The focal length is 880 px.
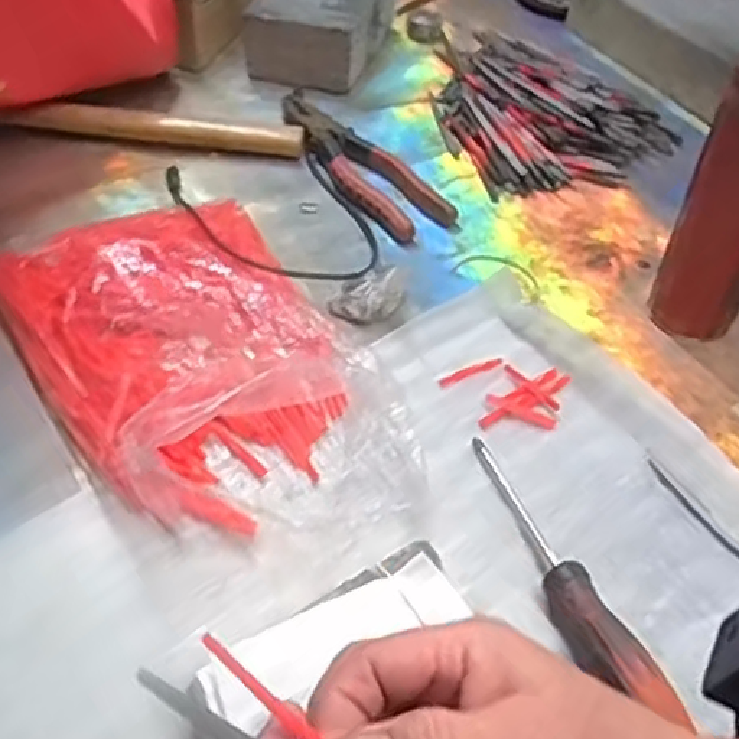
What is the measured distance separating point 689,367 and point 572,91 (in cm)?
29.6

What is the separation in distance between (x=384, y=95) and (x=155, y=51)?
203 mm

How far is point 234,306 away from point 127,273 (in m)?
0.071

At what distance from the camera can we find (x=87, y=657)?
1.365 ft

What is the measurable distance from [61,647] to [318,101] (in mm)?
521

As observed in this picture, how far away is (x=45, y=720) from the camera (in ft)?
1.300

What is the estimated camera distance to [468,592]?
0.449 metres

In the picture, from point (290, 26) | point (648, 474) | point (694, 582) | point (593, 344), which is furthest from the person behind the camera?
point (290, 26)

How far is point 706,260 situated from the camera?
55.9 centimetres

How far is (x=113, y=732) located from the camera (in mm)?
396

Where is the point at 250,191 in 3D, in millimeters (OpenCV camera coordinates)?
(-92, -138, 682)

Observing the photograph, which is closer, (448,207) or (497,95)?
(448,207)

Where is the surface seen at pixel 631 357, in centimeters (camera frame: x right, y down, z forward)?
(16.9, -0.8, 56.2)

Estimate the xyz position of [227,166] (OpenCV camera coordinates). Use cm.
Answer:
(-11.3, -16.1, 69.8)

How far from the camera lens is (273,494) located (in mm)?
478

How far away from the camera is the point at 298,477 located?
0.487 metres

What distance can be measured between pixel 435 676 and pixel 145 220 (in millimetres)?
406

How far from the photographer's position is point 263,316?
52.0cm

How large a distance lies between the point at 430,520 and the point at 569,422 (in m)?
0.112

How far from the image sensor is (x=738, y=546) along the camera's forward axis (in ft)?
1.553

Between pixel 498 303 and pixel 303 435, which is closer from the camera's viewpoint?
pixel 303 435

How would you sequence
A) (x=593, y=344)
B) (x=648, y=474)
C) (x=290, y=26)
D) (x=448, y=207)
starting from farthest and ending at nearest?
(x=290, y=26), (x=448, y=207), (x=593, y=344), (x=648, y=474)

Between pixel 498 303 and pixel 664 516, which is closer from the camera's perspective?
pixel 664 516
